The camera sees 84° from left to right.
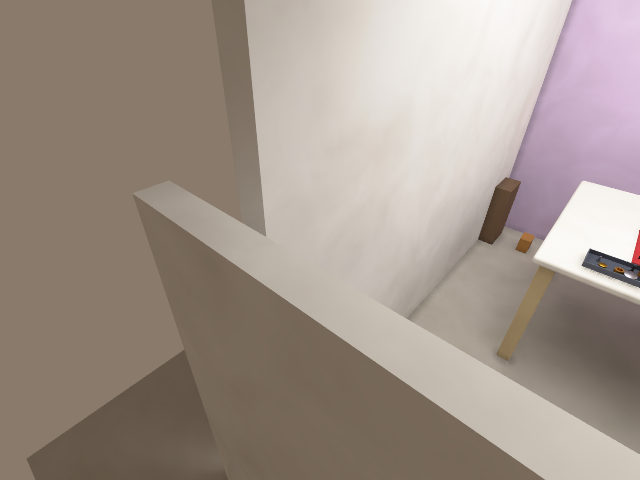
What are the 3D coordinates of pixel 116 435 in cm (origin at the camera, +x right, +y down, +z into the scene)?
(-96.6, 92.8, 167.5)

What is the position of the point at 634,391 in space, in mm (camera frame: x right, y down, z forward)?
(1688, 813, 1893)

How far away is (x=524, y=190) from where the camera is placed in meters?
2.96

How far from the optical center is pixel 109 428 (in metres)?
1.70

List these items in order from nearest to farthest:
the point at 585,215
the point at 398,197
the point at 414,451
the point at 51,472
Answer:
1. the point at 414,451
2. the point at 398,197
3. the point at 51,472
4. the point at 585,215

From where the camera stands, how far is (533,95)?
2493 mm

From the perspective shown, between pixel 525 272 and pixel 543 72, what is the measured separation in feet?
4.69

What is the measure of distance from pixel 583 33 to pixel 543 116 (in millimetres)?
544

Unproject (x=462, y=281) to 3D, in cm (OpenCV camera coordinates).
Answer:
(104.6, 30.4, 258.8)

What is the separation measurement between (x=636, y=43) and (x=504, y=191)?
1123 millimetres

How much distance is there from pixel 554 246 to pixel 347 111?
4.397ft

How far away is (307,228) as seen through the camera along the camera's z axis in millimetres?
1048

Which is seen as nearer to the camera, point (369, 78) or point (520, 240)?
point (369, 78)

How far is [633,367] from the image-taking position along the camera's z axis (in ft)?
6.61

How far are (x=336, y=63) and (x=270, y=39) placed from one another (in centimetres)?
22.0

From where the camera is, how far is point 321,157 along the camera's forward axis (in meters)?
0.96

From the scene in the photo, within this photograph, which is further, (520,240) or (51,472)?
(520,240)

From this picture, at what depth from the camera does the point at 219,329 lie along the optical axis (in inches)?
28.18

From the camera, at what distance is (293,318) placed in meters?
0.48

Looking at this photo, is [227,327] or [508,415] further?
[227,327]

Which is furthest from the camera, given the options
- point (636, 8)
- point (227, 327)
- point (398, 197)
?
point (636, 8)

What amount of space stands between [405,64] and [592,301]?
2315 mm

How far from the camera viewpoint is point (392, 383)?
1.291 feet
